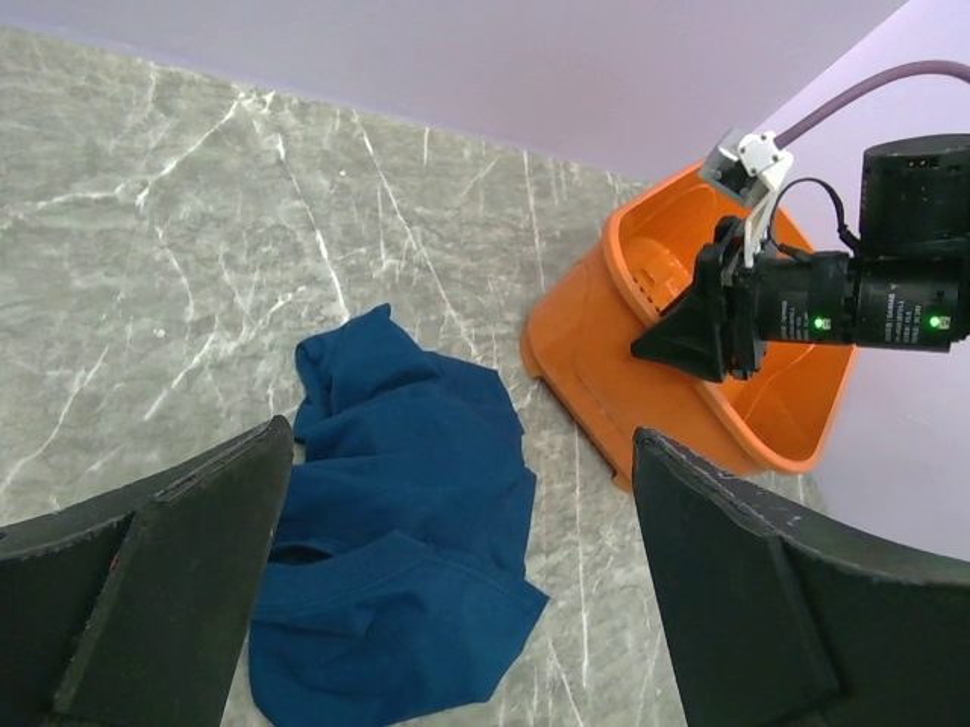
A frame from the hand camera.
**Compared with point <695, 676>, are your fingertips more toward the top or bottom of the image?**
top

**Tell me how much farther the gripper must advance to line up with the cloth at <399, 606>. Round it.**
0.03 m

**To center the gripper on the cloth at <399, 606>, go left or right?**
left

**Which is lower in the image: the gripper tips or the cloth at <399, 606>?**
the cloth at <399, 606>

